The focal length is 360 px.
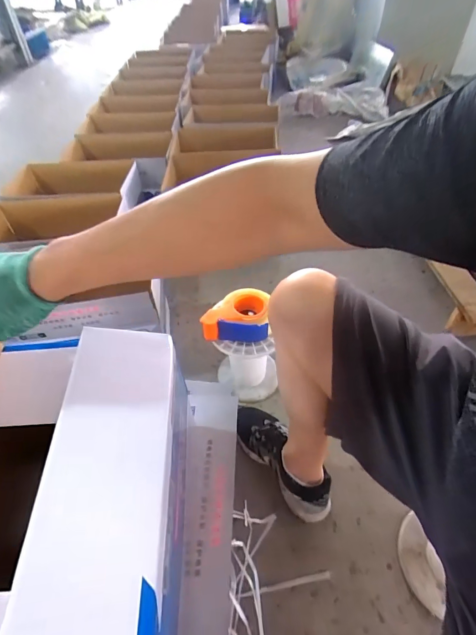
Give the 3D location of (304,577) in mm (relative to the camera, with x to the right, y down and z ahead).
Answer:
(129, 504, 696)

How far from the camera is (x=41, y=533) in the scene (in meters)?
0.338

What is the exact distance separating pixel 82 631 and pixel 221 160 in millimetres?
1237

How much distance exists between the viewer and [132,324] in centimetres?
89.9

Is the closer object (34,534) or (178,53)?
(34,534)

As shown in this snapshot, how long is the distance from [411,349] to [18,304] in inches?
18.76

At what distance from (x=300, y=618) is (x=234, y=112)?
157.5cm

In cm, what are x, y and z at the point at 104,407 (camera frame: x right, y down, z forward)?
(-15.4, 10.4, 41.4)

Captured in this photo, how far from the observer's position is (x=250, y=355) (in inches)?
31.08

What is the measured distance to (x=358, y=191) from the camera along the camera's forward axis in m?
0.278

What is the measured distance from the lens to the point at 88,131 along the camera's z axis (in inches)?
57.10

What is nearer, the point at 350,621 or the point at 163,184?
the point at 350,621

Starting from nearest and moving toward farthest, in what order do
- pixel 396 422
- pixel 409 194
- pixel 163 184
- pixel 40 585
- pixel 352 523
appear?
pixel 409 194 < pixel 40 585 < pixel 396 422 < pixel 352 523 < pixel 163 184

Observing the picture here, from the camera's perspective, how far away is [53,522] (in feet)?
1.140

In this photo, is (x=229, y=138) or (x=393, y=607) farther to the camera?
(x=229, y=138)

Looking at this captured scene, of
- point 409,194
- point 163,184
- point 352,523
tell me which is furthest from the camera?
point 163,184

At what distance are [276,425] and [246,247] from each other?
59.1 centimetres

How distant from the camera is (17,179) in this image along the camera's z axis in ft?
4.225

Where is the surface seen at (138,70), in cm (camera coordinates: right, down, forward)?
(-49.0, -122.1, 177.3)

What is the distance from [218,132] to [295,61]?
1.382 metres

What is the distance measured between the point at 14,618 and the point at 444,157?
48.2 centimetres

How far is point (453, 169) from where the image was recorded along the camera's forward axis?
0.247 meters

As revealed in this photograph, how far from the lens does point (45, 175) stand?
1306 millimetres
